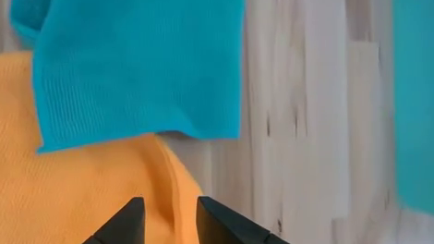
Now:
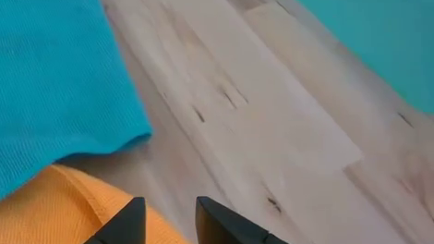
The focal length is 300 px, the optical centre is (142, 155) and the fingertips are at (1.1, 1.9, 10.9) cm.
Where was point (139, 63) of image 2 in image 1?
[246, 45]
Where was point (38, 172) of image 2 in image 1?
[136, 135]
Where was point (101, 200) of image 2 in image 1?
[179, 184]
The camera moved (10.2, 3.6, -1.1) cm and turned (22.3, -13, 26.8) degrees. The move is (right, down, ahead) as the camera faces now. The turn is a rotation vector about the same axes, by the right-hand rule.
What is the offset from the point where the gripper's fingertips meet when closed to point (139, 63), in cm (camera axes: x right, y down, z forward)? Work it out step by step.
Same point in image 1: (246, 45)
Lens distortion: small
With the camera's turn undone = (246, 45) rotated by (-22.3, 13, -26.8) degrees = (277, 109)
Disparity in x = 277 - 139 = 138 px
Pixels from centre = 277 - 142 = 135 px
Depth = (focal length * move right - pixels from centre * move ahead) / disparity = (300 * 10.2 - 135 * (-1.1)) / 138 = (3060 - (-148.5)) / 138 = 3208.5 / 138 = 23.2 cm
Right of the camera = (x - centre x) * depth / focal length = (139 - 142) * 23.2 / 300 = -0.2 cm
Down from the camera = (y - centre y) * depth / focal length = (63 - 155) * 23.2 / 300 = -7.1 cm
Offset = (right, down, depth) - fingertips = (-0.2, -7.1, 23.2) - (1.1, 1.9, 10.9) = (-1.3, -9.0, 12.3) cm
Would closing now pinch that exact spot? no
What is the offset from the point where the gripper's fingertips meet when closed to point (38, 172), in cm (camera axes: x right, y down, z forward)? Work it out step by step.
Same point in image 1: (136, 135)
Lens distortion: small
With the camera's turn undone = (136, 135) rotated by (-22.3, 13, -26.8) degrees = (224, 241)
Disparity in x = 224 - 38 = 186 px
Pixels from centre = 224 - 142 = 82 px
Depth = (focal length * move right - pixels from centre * move ahead) / disparity = (300 * 10.2 - 82 * (-1.1)) / 186 = (3060 - (-90.2)) / 186 = 3150.2 / 186 = 16.9 cm
Right of the camera = (x - centre x) * depth / focal length = (38 - 142) * 16.9 / 300 = -5.9 cm
Down from the camera = (y - centre y) * depth / focal length = (172 - 155) * 16.9 / 300 = 1.0 cm
Offset = (right, down, depth) - fingertips = (-5.9, 1.0, 16.9) - (1.1, 1.9, 10.9) = (-7.0, -0.9, 6.0) cm
Would closing now pinch that exact spot? no
